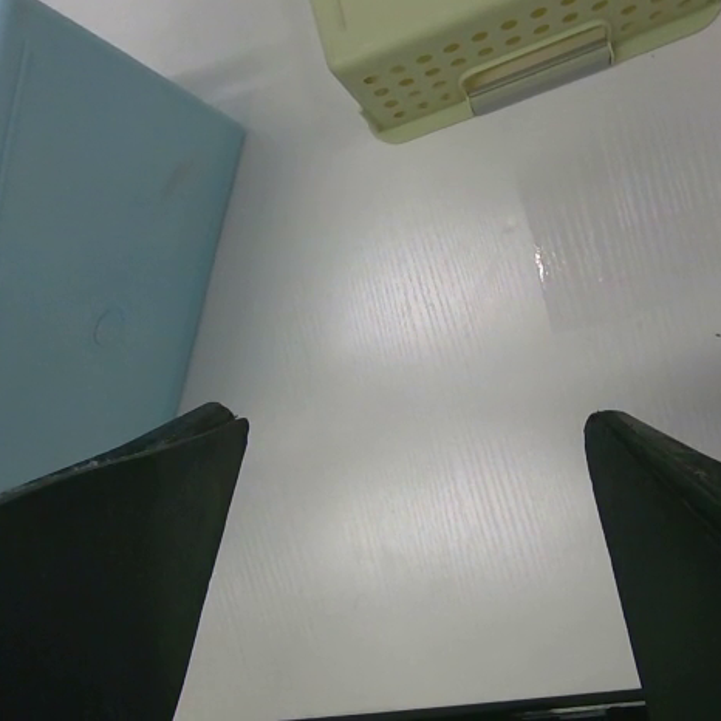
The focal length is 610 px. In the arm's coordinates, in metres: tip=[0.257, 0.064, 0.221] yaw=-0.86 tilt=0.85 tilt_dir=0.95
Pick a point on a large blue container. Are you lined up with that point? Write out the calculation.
Large blue container: at (82, 172)
Where the gripper would land, going straight down: (514, 360)
Gap right in the image ≈ -0.179 m
Gap up in the image ≈ 0.089 m
Image right, in the arm's axes = (cos(yaw), sin(yaw)) = (cos(-0.86), sin(-0.86)) = (0.652, -0.758)
Image up, in the arm's axes = (-sin(yaw), cos(yaw)) = (0.758, 0.652)
Move = gap right × image right + gap up × image up = -0.179 × (0.652, -0.758) + 0.089 × (0.758, 0.652) = (-0.049, 0.194) m
Goal = tip + move = (0.257, 0.064) + (-0.049, 0.194) = (0.208, 0.258) m
Distance to move = √((-0.049)² + 0.194²) = 0.200 m
Lined up (within 0.02 m)? 0.200 ≥ 0.02, so no
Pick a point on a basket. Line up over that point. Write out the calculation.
Basket: at (430, 54)
Where the gripper would land, going straight down: (514, 360)
Gap right in the image ≈ -0.036 m
Gap up in the image ≈ 0.155 m
Image right, in the arm's axes = (cos(yaw), sin(yaw)) = (cos(-0.86), sin(-0.86)) = (0.652, -0.758)
Image up, in the arm's axes = (-sin(yaw), cos(yaw)) = (0.758, 0.652)
Move = gap right × image right + gap up × image up = -0.036 × (0.652, -0.758) + 0.155 × (0.758, 0.652) = (0.094, 0.128) m
Goal = tip + move = (0.257, 0.064) + (0.094, 0.128) = (0.351, 0.192) m
Distance to move = √(0.094² + 0.128²) = 0.159 m
Lined up already (within 0.02 m)? 0.159 ≥ 0.02, so no
